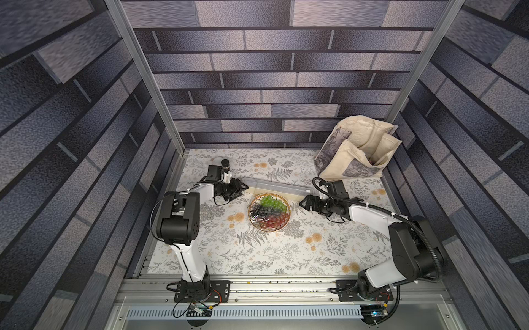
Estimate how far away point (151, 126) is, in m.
0.963
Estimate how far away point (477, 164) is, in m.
0.638
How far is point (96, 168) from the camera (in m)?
0.642
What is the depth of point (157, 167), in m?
1.015
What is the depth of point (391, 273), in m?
0.548
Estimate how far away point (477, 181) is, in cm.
64.1
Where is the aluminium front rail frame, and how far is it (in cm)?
(303, 303), 74.4 cm
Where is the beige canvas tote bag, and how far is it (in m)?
(358, 146), 1.091 m
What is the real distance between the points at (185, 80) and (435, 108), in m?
1.086
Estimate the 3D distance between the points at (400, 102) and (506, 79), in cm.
44.2
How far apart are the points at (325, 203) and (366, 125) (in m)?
0.481
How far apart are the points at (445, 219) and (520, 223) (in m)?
0.232
